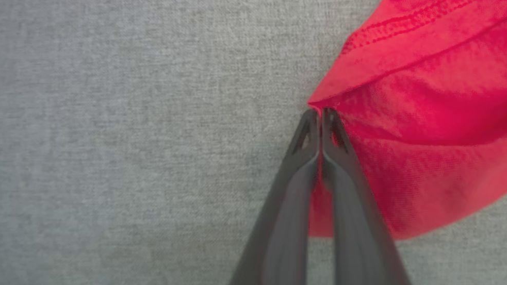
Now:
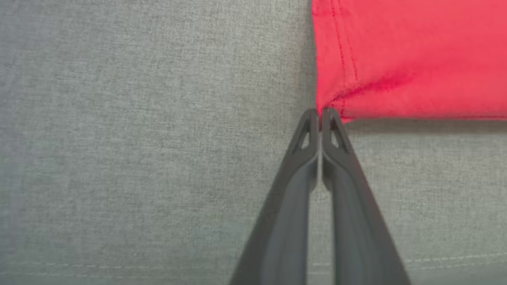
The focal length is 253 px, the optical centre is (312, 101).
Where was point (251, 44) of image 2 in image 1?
[341, 29]
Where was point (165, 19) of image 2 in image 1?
[211, 14]
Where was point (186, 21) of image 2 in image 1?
[241, 11]
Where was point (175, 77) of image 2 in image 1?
[244, 101]
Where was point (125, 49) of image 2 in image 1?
[169, 70]
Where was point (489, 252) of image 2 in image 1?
out of view
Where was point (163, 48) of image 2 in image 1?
[218, 59]
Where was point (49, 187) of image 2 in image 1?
[130, 258]
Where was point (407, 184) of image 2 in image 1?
out of view
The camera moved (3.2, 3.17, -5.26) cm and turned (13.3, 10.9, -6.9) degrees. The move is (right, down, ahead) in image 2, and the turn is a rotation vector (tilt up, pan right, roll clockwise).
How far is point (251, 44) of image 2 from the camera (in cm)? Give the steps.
In image 1: (341, 29)
Lens distortion: small
Without the rotation = (341, 29) rotated by (-13.3, -10.9, 6.9) degrees = (297, 91)
Parallax in y = 91 − 44 = 47 px
Pixels from centre = 91 − 101 = -10 px
Depth = (focal length × move down − pixels from centre × move ahead) / parallax = (253 × 3.17 − (-10) × (-5.26)) / 47 = (802.01 − 52.6) / 47 = 749.41 / 47 = 15.9 cm
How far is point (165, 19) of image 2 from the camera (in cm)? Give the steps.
In image 1: (211, 14)
Lens distortion: small
Without the rotation = (211, 14) rotated by (-13.3, -10.9, 6.9) degrees = (167, 56)
Parallax in y = 56 − 19 = 37 px
Pixels from centre = 56 − 101 = -45 px
Depth = (focal length × move down − pixels from centre × move ahead) / parallax = (253 × 3.17 − (-45) × (-5.26)) / 37 = (802.01 − 236.7) / 37 = 565.31 / 37 = 15.3 cm
